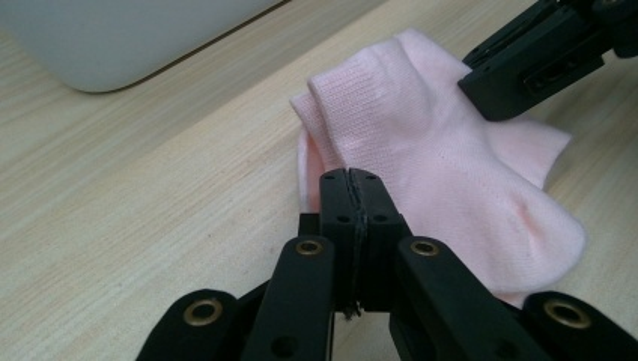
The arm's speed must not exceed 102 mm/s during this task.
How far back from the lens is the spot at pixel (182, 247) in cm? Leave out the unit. 12.2
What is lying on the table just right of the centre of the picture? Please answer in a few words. Pale pink socks
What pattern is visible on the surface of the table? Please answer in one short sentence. The table surface has a light, streaked wood-grain pattern.
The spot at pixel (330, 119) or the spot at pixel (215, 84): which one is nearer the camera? spot at pixel (330, 119)
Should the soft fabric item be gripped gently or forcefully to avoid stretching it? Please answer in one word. Gently
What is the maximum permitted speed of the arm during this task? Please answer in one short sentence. The maximum permitted speed of the arm is 102 mm/s.
